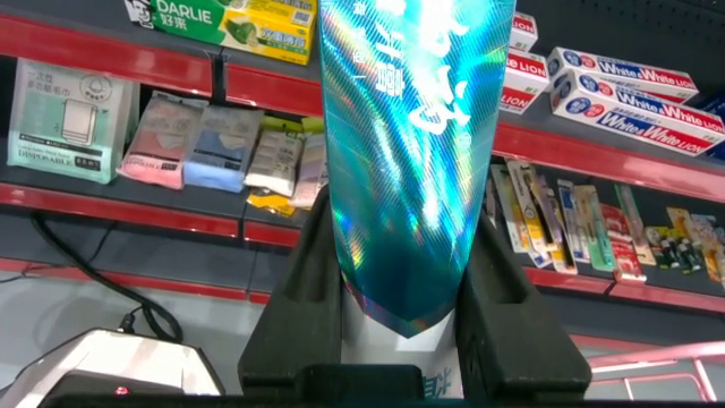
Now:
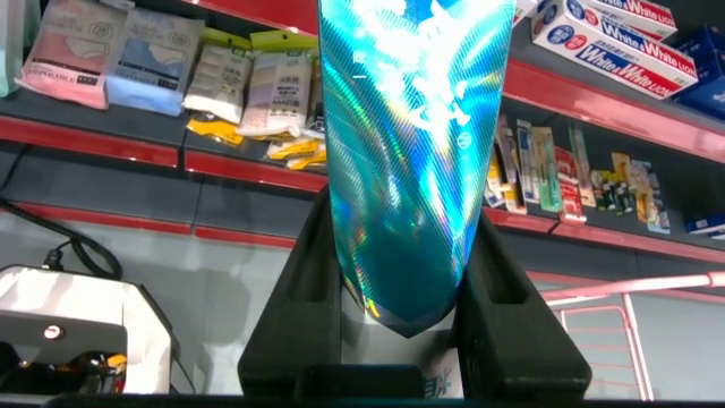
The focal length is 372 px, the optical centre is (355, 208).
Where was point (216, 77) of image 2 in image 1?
[272, 157]
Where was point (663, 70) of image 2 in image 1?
[688, 130]
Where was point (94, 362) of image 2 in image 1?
out of view
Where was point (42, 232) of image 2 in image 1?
[119, 299]
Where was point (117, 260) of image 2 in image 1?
[179, 324]
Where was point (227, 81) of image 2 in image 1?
[281, 159]
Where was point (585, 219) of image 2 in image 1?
[644, 278]
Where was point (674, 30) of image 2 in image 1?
[695, 92]
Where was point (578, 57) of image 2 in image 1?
[599, 123]
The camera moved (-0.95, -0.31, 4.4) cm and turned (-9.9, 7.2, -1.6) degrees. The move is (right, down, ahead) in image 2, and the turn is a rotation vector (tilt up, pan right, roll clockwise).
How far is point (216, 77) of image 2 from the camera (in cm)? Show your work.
Match in image 1: (272, 157)
Lens distortion: small
Without the rotation = (272, 157) rotated by (9.9, -7.2, 1.6) degrees = (219, 83)
Parallax in y = 83 - 77 = 6 px, too small to triangulate
Estimated depth ~ 70.4 cm
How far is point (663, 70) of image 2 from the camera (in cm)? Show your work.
Match in image 1: (688, 130)
Lens distortion: too large to triangulate
Estimated depth ~ 44.6 cm
